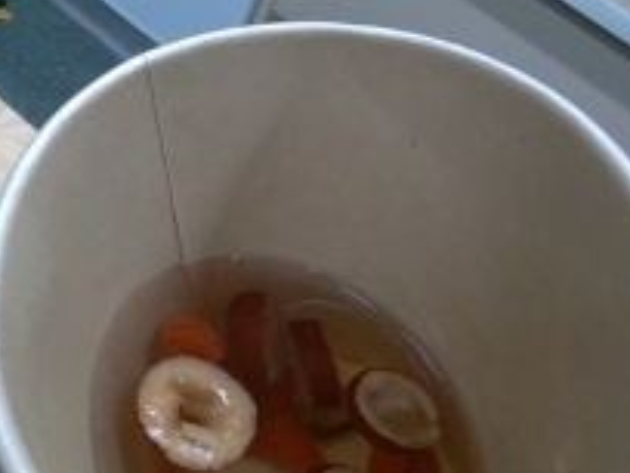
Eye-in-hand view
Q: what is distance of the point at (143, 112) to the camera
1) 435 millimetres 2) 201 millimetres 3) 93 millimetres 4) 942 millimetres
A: 3
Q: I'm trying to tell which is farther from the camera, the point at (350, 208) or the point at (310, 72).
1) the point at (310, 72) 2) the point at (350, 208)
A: 2
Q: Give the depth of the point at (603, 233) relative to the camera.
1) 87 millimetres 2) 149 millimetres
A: 1
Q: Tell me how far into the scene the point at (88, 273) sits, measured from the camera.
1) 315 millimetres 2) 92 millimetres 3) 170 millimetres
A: 2
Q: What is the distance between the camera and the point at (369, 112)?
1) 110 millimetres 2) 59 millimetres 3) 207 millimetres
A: 1
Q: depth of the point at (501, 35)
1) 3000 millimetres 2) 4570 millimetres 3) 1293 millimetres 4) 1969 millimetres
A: 3
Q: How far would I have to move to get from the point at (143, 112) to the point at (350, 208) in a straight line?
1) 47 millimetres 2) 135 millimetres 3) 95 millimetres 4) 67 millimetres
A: 1
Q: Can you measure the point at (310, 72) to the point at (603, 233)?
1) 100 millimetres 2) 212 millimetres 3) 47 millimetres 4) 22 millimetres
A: 3
